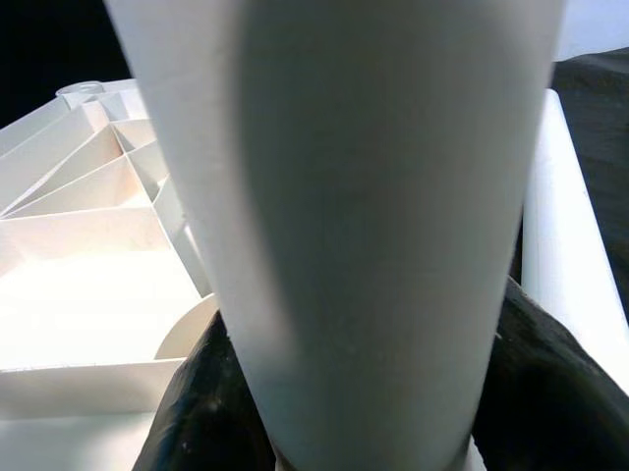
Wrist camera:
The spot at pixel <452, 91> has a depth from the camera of 39mm.
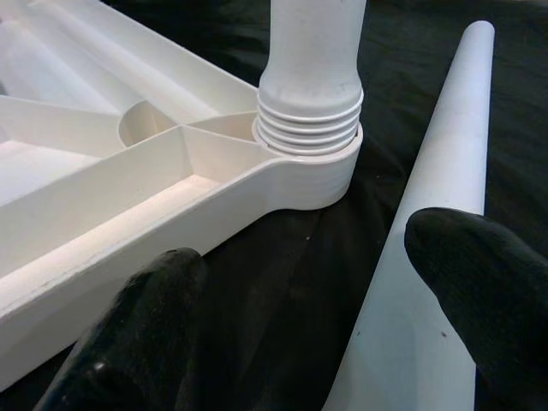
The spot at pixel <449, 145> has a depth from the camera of 187mm.
